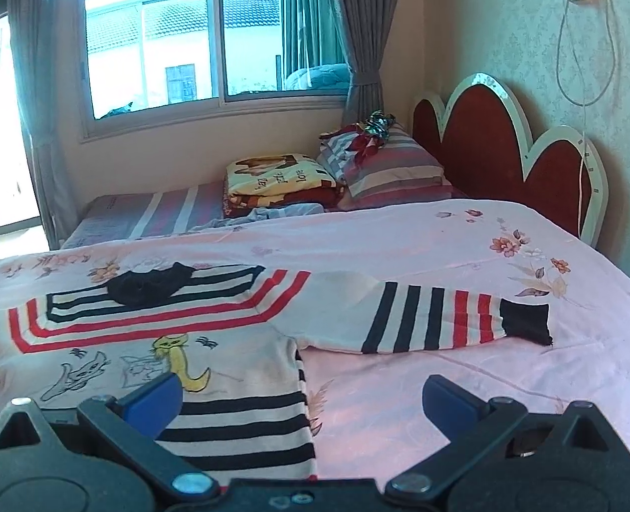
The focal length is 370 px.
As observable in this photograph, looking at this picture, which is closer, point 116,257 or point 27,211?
point 116,257

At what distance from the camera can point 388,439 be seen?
1.090 feet

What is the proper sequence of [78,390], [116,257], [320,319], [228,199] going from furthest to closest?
[228,199] → [116,257] → [320,319] → [78,390]

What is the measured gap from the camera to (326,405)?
1.231 ft

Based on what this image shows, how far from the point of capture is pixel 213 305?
52.9cm

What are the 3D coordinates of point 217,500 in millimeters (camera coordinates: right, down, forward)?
(-16, 39, 49)

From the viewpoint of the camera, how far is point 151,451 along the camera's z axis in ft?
0.201

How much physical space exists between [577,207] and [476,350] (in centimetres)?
96.6

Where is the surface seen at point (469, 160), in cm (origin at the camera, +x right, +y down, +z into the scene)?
(74.4, -47.1, 165.8)

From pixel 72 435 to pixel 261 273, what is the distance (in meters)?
0.516

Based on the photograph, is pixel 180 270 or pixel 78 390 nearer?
pixel 78 390

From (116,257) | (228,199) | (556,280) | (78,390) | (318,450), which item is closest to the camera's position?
(318,450)

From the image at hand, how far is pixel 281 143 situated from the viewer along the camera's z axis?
2.119 metres

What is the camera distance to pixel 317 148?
2170mm

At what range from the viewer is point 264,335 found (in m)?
0.464

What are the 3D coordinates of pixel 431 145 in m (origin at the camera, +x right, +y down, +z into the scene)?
(0.660, -0.638, 1.992)

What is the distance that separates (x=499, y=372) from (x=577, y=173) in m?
1.008

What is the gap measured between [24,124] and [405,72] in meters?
2.319

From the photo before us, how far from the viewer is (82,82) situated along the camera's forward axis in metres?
1.718

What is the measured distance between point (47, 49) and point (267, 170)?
151.9cm

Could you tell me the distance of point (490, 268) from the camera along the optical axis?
0.608 m

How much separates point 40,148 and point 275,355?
82.92 inches

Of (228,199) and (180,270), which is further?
(228,199)
